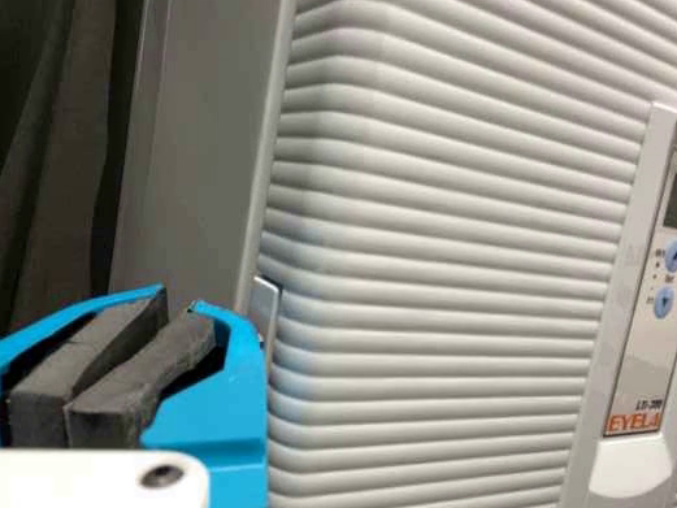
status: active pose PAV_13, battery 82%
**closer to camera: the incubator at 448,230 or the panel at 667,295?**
incubator

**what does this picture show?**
A close-up of a pale, ribbed piece of equipment with a control panel, seen past a blue gripper with dark grey pads.

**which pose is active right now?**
PAV_13

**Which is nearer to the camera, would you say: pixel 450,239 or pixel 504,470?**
pixel 450,239

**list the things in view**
A ribbed pale grey unit, a control strip with blue buttons, a small metallic tab, a blue gripper with dark pads, a white part and dark material at the left.

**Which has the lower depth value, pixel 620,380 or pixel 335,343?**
pixel 335,343

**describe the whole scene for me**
A pale grey unit with a ribbed front fills most of the view, tilted, with a control strip on its right edge. Blue gripper jaws with dark pads are at the lower left, above a white part with a dark screw hole. Behind them at the far left is dark, draped-looking material.

